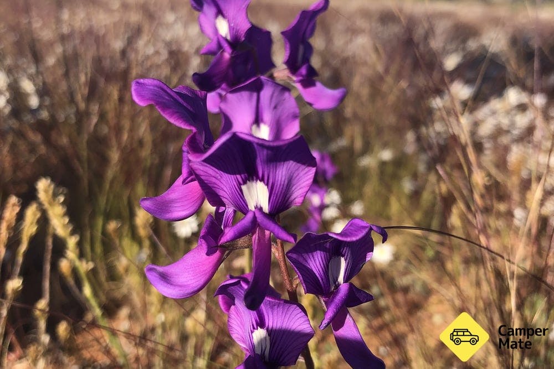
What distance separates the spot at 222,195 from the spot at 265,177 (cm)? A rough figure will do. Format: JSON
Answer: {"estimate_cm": 1}
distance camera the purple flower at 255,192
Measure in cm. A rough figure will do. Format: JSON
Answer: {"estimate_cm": 11}
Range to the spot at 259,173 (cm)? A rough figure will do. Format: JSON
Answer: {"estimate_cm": 11}
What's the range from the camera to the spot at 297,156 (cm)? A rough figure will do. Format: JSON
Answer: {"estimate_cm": 10}
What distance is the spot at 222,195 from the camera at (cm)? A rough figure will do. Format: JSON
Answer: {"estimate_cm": 11}
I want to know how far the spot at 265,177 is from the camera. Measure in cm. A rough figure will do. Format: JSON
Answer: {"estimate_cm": 11}
